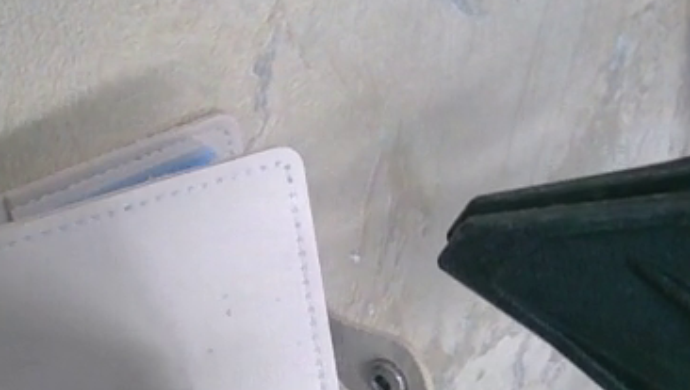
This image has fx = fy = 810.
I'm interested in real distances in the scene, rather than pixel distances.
Q: How far is the spot at pixel (178, 257) to the spot at pixel (509, 277)?
A: Around 6.9 cm.
Q: How far is the spot at pixel (93, 304) from where the picture was taken?
A: Around 13.8 cm.
Q: Which is closest to the camera between the spot at pixel (634, 55) and the spot at pixel (178, 257)?
A: The spot at pixel (178, 257).
Q: What's the range from the camera to the spot at pixel (313, 375)?
A: Around 16.1 cm.
Q: How far back from the lens is the spot at pixel (229, 283)?
A: Around 15.0 cm.
Q: does the spot at pixel (668, 38) sit closer to the lens than the spot at pixel (509, 277) does
A: Nope.
